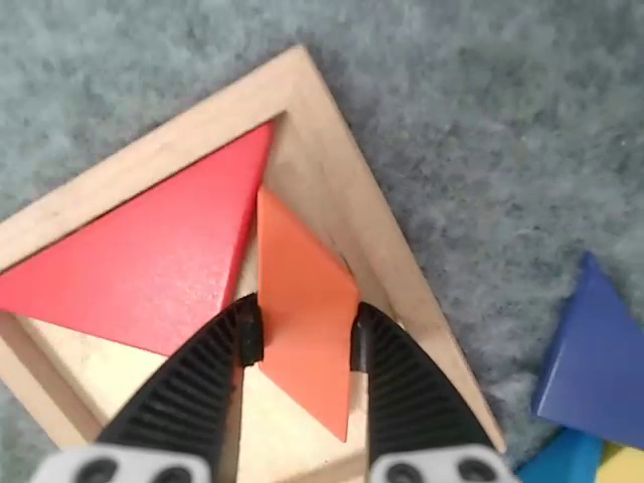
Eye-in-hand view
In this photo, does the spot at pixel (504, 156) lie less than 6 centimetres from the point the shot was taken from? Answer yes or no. no
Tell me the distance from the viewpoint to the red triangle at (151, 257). 11.8 centimetres
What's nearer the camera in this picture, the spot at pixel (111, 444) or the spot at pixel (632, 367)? the spot at pixel (111, 444)
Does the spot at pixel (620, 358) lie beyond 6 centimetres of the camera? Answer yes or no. yes
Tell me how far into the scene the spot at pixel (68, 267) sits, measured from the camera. 12.1 centimetres
